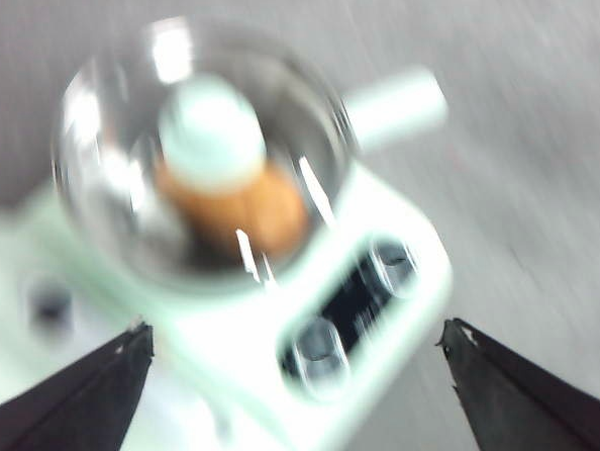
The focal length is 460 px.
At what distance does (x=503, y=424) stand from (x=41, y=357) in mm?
248

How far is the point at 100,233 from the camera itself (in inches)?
8.87

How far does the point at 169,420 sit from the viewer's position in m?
0.251

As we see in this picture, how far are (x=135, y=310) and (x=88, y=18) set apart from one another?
294mm

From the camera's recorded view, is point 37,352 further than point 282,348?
No

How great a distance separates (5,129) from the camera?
380 millimetres

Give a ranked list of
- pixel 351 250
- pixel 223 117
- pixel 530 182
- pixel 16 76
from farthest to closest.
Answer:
pixel 530 182 > pixel 16 76 > pixel 351 250 > pixel 223 117

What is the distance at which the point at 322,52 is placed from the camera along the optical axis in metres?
0.445

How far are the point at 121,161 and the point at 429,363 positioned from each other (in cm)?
27.8

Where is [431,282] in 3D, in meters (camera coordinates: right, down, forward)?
(0.095, 0.041, 0.332)

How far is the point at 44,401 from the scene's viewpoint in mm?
83

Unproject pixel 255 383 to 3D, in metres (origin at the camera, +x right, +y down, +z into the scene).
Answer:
(-0.029, 0.102, 0.296)

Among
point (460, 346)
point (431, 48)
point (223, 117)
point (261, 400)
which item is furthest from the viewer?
point (431, 48)

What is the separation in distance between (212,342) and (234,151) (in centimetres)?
14.1

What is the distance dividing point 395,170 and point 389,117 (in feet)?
0.408

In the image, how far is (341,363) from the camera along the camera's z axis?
29.9 centimetres

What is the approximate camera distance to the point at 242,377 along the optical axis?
0.295 meters

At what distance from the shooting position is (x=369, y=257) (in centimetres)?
32.5

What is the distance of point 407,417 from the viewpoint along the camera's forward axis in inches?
14.15

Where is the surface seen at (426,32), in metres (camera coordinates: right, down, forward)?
(0.129, -0.196, 0.468)

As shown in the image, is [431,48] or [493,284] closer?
[493,284]

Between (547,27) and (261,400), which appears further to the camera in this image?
(547,27)

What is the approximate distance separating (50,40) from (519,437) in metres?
0.463
